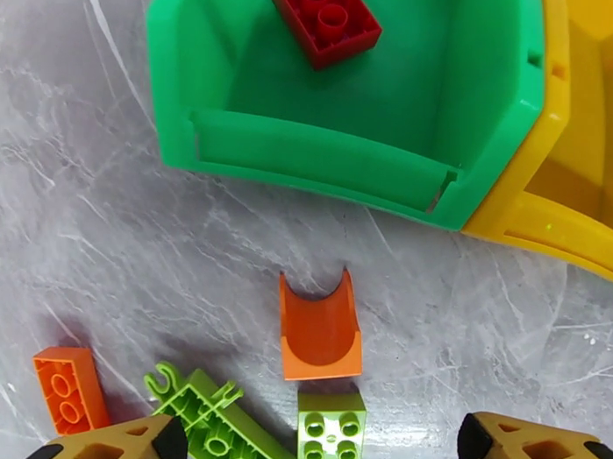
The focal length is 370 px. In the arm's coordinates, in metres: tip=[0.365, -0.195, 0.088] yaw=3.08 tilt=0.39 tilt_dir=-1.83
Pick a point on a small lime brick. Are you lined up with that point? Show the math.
Small lime brick: pixel (332, 427)
Where the gripper would land: (318, 366)
Offset right in the image ~ 0.008 m
Offset up in the image ~ -0.037 m
Image right, in the arm's axes = (cos(yaw), sin(yaw)) = (cos(3.08), sin(3.08)) = (-0.998, 0.062)
Image up, in the arm's axes = (-sin(yaw), cos(yaw)) = (-0.062, -0.998)
Move = offset right * image right + offset up * image up = 0.008 * (-0.998, 0.062) + (-0.037) * (-0.062, -0.998) = (-0.006, 0.037) m
New position = tip + move = (0.365, -0.195) + (-0.006, 0.037) = (0.359, -0.158) m
Length of the move = sqrt((-0.006)**2 + 0.037**2) = 0.037 m
Lined up (within 0.02 m)? 0.037 >= 0.02, so no
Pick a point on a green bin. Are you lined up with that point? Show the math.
Green bin: pixel (335, 161)
Where the gripper would land: (318, 366)
Offset right in the image ~ 0.005 m
Offset up in the image ~ 0.077 m
Image right, in the arm's axes = (cos(yaw), sin(yaw)) = (cos(3.08), sin(3.08)) = (-0.998, 0.062)
Image up, in the arm's axes = (-sin(yaw), cos(yaw)) = (-0.062, -0.998)
Move = offset right * image right + offset up * image up = 0.005 * (-0.998, 0.062) + 0.077 * (-0.062, -0.998) = (-0.010, -0.077) m
New position = tip + move = (0.365, -0.195) + (-0.010, -0.077) = (0.355, -0.272) m
Length of the move = sqrt((-0.010)**2 + (-0.077)**2) = 0.078 m
Lined up (within 0.02 m)? 0.078 >= 0.02, so no
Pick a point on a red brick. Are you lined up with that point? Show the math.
Red brick: pixel (327, 11)
Where the gripper would land: (318, 366)
Offset right in the image ~ 0.003 m
Offset up in the image ~ 0.149 m
Image right, in the arm's axes = (cos(yaw), sin(yaw)) = (cos(3.08), sin(3.08)) = (-0.998, 0.062)
Image up, in the arm's axes = (-sin(yaw), cos(yaw)) = (-0.062, -0.998)
Move = offset right * image right + offset up * image up = 0.003 * (-0.998, 0.062) + 0.149 * (-0.062, -0.998) = (-0.012, -0.149) m
New position = tip + move = (0.365, -0.195) + (-0.012, -0.149) = (0.353, -0.344) m
Length of the move = sqrt((-0.012)**2 + (-0.149)**2) = 0.149 m
Lined up (within 0.02 m)? 0.149 >= 0.02, so no
